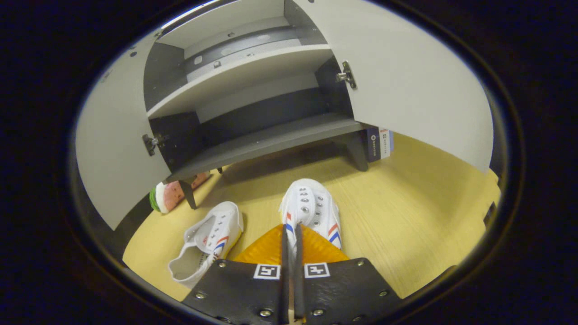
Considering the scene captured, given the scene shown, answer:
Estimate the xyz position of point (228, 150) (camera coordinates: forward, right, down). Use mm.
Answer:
(310, -139, -39)

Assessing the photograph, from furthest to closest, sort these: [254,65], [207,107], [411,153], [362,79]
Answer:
[207,107] → [411,153] → [254,65] → [362,79]

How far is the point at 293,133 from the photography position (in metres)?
0.278

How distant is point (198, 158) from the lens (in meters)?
0.342

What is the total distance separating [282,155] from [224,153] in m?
0.242

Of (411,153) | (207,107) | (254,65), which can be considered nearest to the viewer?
(254,65)

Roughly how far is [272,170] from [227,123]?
28.5 centimetres

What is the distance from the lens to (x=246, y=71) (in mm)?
257

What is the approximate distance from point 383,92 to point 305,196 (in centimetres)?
18.7

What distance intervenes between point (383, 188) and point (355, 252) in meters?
0.150

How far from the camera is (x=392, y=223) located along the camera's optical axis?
0.157 metres

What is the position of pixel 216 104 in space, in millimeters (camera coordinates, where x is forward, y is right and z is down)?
(448, -271, -260)

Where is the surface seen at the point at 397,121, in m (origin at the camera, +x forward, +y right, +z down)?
(0.135, 0.133, -0.063)

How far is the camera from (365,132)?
0.962ft

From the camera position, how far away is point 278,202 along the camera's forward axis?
281mm

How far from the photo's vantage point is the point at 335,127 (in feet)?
0.786

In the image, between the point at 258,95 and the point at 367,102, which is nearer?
the point at 367,102

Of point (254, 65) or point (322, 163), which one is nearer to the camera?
point (254, 65)

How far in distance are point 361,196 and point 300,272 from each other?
0.208 metres

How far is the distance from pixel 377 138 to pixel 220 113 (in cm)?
52.4

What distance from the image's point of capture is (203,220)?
0.200 metres

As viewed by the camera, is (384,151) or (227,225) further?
(384,151)

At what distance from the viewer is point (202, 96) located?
315 millimetres
